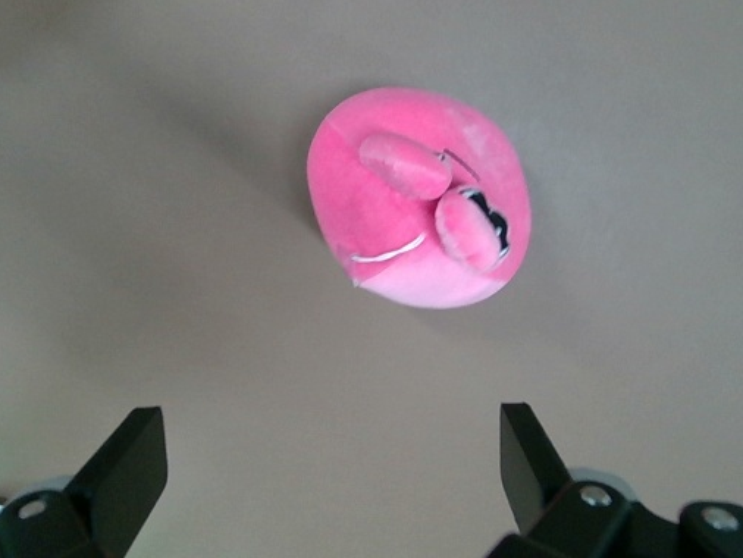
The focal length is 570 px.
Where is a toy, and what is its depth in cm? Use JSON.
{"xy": [417, 187], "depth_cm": 35.2}
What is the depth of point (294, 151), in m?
0.52
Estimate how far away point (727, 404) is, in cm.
52.3
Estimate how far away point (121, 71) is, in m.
0.52
